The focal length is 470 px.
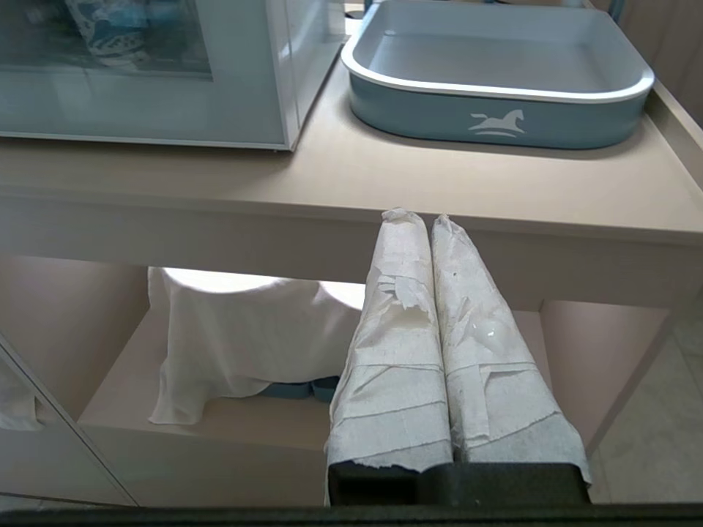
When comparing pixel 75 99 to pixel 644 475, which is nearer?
pixel 75 99

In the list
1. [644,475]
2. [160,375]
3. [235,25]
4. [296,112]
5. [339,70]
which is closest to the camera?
[235,25]

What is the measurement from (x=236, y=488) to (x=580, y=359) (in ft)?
2.206

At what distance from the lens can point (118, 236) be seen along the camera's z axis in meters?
0.488

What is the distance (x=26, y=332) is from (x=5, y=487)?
612 mm

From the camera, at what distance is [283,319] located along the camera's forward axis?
711mm

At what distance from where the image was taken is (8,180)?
1.519 ft

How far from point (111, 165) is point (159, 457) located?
60.1 cm

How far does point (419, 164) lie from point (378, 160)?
0.040m

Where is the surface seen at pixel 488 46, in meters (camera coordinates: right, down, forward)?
(0.205, -0.326, 0.697)

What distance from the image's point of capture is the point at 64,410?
0.794 meters

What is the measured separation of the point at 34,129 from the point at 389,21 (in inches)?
19.71

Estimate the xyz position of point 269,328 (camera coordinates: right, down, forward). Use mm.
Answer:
(-121, 97, 723)

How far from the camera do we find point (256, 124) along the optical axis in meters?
0.450

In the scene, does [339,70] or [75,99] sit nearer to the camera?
[75,99]

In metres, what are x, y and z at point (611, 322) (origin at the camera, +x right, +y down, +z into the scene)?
(0.345, 0.078, 0.604)

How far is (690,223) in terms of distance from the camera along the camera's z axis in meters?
0.391

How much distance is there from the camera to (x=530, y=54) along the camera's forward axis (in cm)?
67.8

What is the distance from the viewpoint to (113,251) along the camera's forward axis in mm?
506

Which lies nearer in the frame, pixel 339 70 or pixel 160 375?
pixel 339 70

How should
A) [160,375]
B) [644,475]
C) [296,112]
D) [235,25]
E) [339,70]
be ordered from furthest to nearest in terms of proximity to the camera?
[644,475]
[160,375]
[339,70]
[296,112]
[235,25]

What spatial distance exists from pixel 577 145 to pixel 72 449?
96.1 cm

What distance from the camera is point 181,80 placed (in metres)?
0.440
